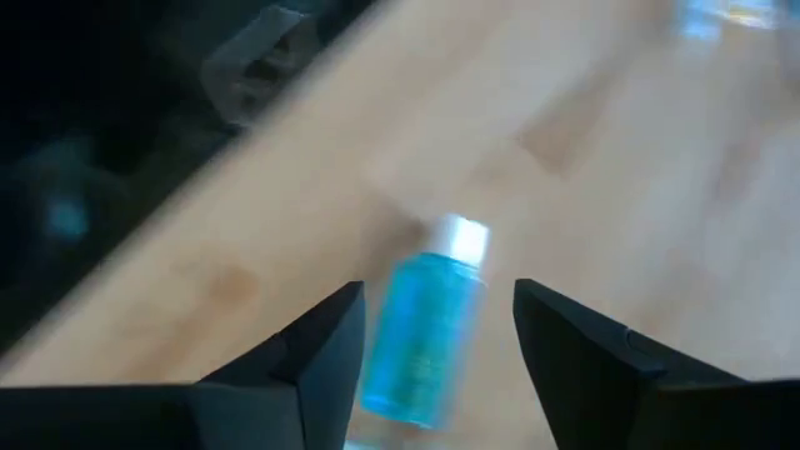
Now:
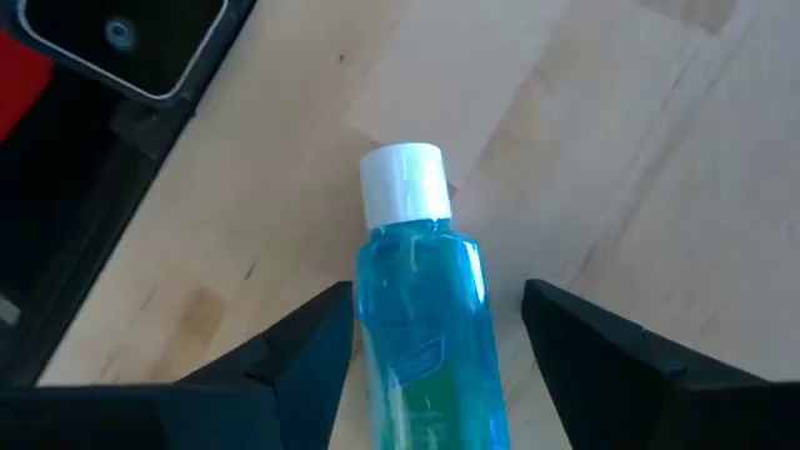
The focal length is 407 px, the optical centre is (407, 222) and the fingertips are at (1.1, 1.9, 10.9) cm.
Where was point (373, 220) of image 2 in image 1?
[428, 248]
